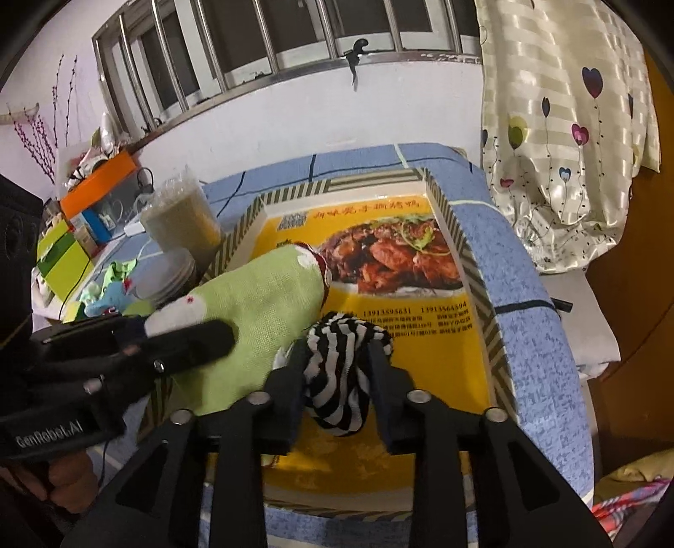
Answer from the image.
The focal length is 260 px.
Let me know the depth of the surface at (544, 178). Reply in plain English.
Answer:
The surface at (544, 178) lies at roughly 38.5 centimeters from the camera.
How far does the surface at (382, 76) lie from the point of view of this shot? Reply in plain English.
Answer:
The camera sees the surface at (382, 76) at a depth of 42.5 centimeters.
What's the camera depth reading for the surface at (537, 228)? Reply in plain English.
Answer:
From the viewpoint of this photo, the surface at (537, 228) is 49.2 centimeters away.
Tell me the distance between the surface at (382, 76) and the surface at (537, 228). Reply in plain English.
Answer:
The surface at (382, 76) and the surface at (537, 228) are 51.4 centimeters apart.
How far back from the lens is the surface at (261, 97)? Reply in plain English.
Answer:
From where the picture was taken, the surface at (261, 97) is about 48.1 centimeters away.
What depth does the camera see the surface at (397, 63) at? Reply in plain English.
Answer:
The surface at (397, 63) lies at roughly 39.7 centimeters from the camera.
Tell me the distance from the camera to the surface at (256, 210). Reply in plain English.
Answer:
Along the camera's viewing axis, the surface at (256, 210) is 32.6 centimeters out.
camera to the surface at (366, 64) distance pls
Reply in plain English.
Answer:
The depth of the surface at (366, 64) is 40.9 centimeters.
